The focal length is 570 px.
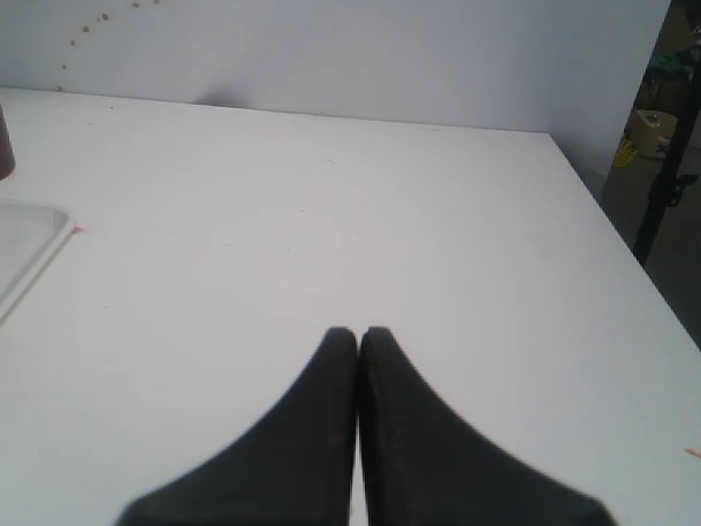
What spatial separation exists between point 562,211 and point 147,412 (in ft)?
1.411

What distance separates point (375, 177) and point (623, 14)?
1.128ft

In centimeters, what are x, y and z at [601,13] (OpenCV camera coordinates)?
(28.4, -28.3, 63.9)

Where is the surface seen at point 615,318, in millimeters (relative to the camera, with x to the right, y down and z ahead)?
(202, 42, 439)

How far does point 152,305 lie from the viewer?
1.322 feet

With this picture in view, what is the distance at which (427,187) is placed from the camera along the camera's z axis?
0.587 meters

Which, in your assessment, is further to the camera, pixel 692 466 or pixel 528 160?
pixel 528 160

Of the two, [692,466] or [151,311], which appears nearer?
[692,466]

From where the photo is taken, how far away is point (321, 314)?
1.346 ft

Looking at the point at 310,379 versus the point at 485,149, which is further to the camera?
the point at 485,149

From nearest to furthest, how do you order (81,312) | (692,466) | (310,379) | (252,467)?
(252,467), (310,379), (692,466), (81,312)

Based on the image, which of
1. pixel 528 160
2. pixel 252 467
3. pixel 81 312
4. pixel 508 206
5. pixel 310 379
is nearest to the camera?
pixel 252 467

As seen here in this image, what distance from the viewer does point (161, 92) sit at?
707 millimetres

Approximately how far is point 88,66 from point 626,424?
2.228 feet

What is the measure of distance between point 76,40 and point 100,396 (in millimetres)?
507

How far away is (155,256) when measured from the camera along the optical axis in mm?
449

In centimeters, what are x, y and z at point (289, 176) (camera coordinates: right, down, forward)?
(-6.3, -8.9, 57.8)

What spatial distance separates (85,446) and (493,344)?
262 millimetres

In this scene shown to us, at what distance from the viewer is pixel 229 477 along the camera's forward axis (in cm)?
6.3

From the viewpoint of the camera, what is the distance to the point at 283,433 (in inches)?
2.98

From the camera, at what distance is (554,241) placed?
20.57 inches

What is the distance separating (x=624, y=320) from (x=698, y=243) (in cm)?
190.7

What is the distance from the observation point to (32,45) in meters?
0.672
